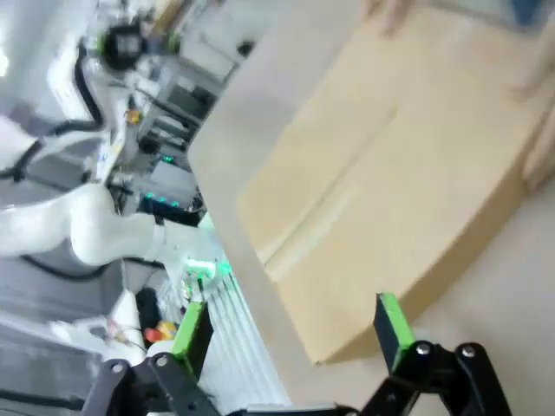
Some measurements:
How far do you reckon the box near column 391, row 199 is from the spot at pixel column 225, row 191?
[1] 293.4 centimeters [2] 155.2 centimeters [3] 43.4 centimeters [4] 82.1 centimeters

[3] 43.4 centimeters

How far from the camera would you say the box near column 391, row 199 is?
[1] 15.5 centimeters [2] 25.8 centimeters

[2] 25.8 centimeters

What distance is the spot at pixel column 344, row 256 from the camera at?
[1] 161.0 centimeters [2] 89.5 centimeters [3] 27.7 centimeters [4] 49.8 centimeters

[3] 27.7 centimeters

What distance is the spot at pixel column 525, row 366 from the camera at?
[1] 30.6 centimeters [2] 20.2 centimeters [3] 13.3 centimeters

[2] 20.2 centimeters

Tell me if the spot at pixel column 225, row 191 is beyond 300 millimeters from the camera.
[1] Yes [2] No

[1] Yes

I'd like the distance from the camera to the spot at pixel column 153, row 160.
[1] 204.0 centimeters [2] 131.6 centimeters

[1] 204.0 centimeters

